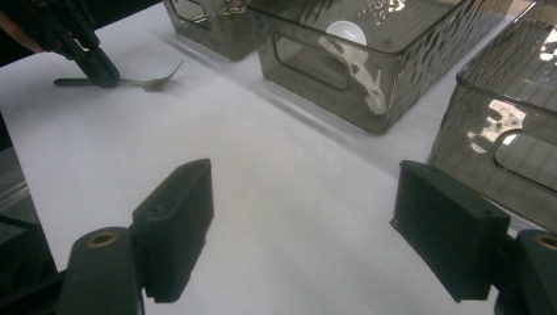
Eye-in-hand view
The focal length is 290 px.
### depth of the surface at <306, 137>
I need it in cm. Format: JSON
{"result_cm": 24.9}

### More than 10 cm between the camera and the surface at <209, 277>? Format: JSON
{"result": true}

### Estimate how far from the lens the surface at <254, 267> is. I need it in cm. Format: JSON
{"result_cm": 18.2}

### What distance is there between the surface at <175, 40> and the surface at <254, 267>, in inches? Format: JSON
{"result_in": 13.6}

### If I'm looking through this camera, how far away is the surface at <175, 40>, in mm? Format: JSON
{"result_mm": 400}

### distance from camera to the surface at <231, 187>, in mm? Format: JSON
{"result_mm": 224}

